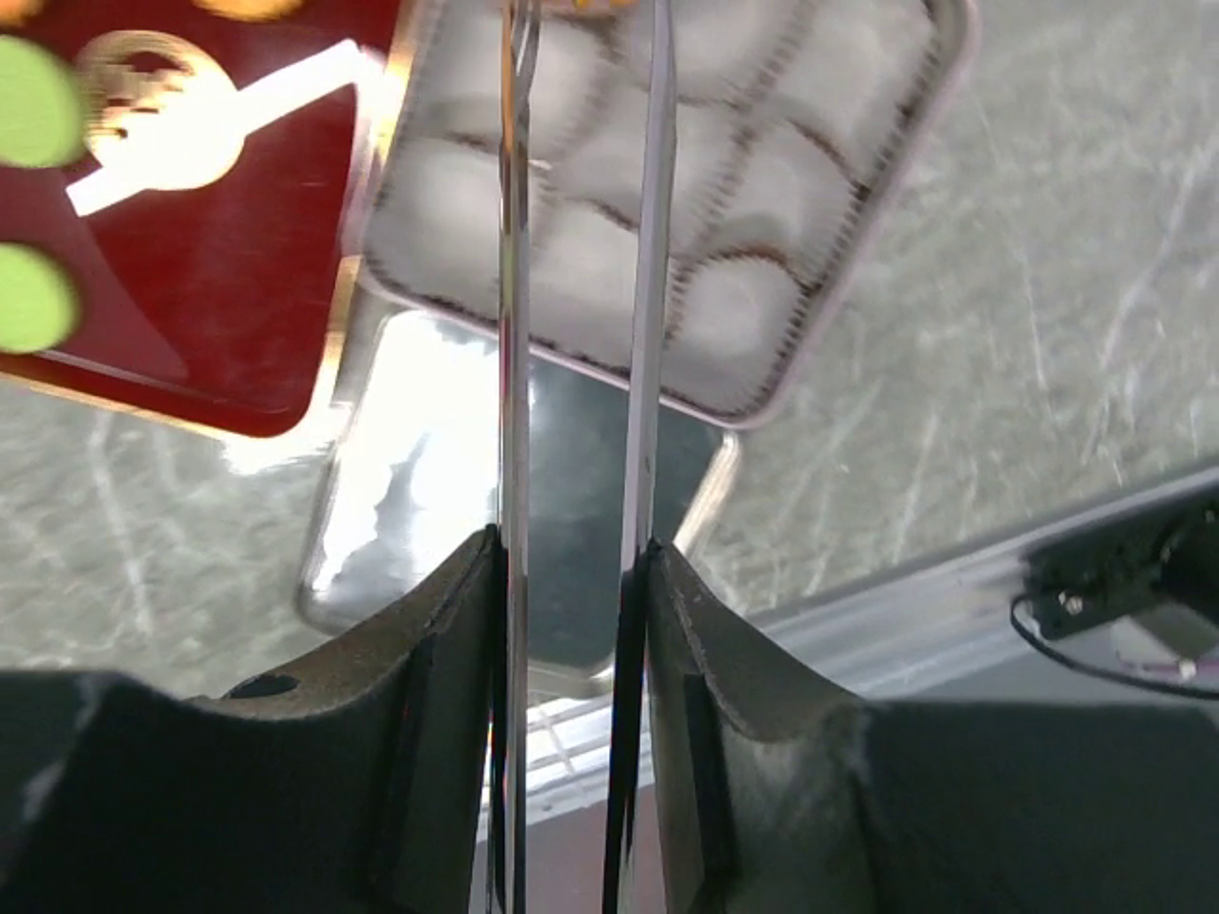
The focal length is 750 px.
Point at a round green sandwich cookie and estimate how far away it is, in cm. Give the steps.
Position in the image: (40, 305)
Edges: (39, 252), (39, 351)
Apparent size = 351 - 252 = 99 px
True size ≈ 4.1 cm
Distance = focal length · true size / apparent size = 750 · 4.1 / 99 = 31.1 cm
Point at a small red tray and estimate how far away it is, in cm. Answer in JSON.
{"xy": [214, 303], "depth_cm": 31.8}
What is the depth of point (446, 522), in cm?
37.9
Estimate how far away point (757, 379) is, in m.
0.329
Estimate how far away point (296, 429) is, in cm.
33.1
